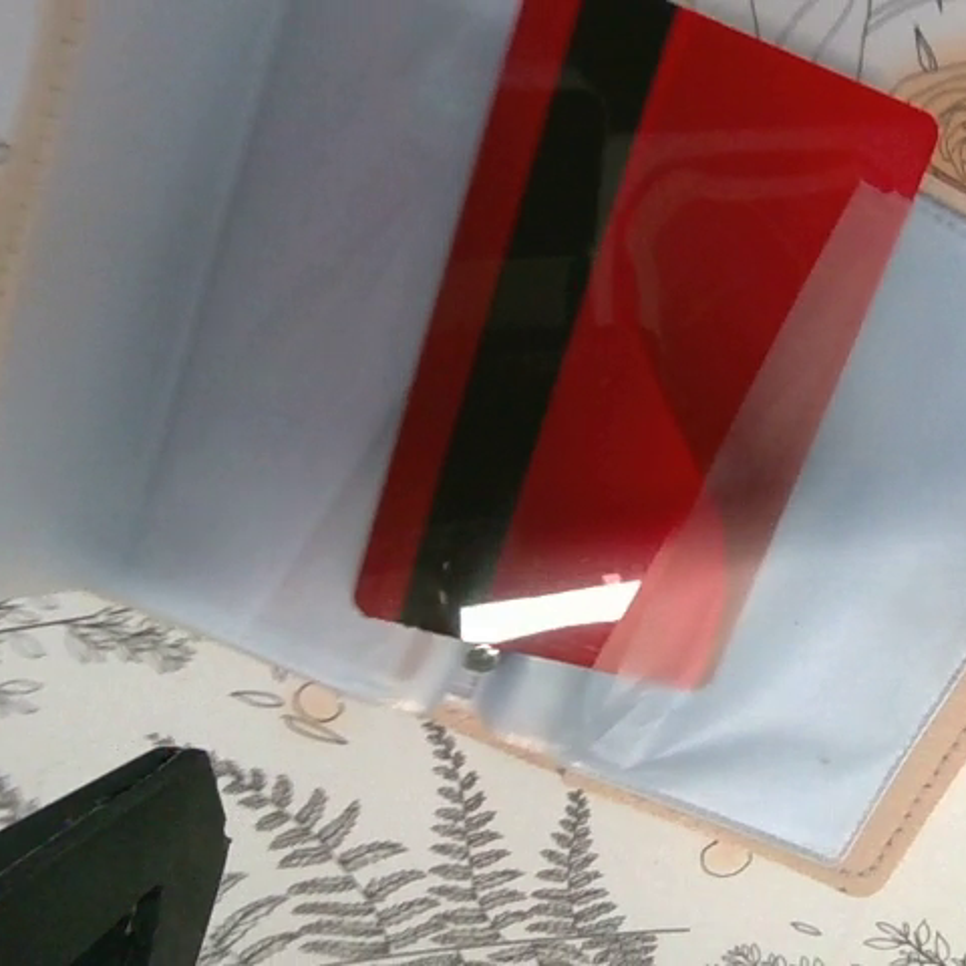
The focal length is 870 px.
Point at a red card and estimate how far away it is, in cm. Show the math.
Location: (683, 151)
Opposite edges: (442, 286), (826, 397)
Size in the image = sqrt((826 - 442)**2 + (397 - 286)**2) = 400 px
Real size ~ 5.4 cm
Depth = focal length * real size / size in the image = 870 * 5.4 / 400 = 11.7 cm
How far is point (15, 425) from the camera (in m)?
0.124
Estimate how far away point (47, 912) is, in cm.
6.8
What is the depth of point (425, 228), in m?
0.115
